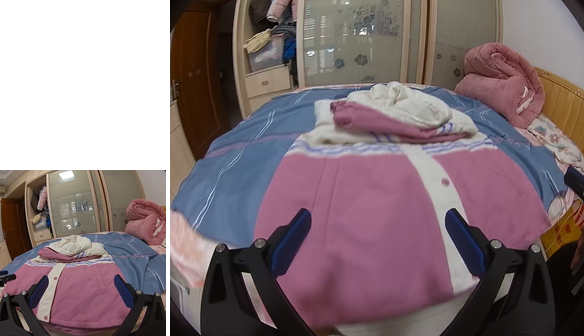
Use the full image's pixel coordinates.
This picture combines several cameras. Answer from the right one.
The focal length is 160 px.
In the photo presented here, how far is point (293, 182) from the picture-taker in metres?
0.221

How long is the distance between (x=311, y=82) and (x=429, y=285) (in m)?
1.281

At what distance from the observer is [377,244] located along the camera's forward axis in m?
0.177

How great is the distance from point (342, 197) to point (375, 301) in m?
0.140

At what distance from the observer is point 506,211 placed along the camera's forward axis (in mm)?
222

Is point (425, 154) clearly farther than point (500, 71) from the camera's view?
No

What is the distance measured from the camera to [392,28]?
33.68 inches

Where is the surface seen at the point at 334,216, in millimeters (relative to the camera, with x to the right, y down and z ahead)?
(-54, 61, 194)

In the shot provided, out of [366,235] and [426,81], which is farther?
[426,81]

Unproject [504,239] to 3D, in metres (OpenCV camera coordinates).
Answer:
(0.212, 0.122, 0.192)

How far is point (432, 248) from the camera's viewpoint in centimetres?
17.7

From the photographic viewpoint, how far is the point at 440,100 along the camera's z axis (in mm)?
438

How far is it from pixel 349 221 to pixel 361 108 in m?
0.242

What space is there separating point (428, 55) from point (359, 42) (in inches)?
21.60

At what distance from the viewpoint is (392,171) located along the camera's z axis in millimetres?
262

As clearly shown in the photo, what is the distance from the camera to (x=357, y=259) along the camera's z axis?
0.163 metres

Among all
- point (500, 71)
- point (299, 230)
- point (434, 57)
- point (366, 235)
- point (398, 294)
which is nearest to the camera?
point (299, 230)
